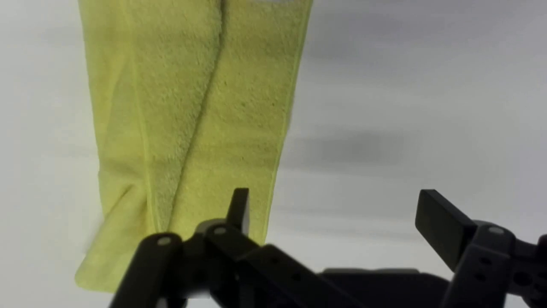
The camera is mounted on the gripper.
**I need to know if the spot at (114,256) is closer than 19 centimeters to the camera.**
No.

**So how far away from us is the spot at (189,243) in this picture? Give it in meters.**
Approximately 0.115 meters.

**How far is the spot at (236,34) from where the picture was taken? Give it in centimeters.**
Approximately 22.6 centimeters.

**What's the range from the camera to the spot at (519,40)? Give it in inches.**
Approximately 8.9 inches.

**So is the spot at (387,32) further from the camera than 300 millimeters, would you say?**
No.

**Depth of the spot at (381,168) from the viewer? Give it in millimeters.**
Approximately 285 millimeters.

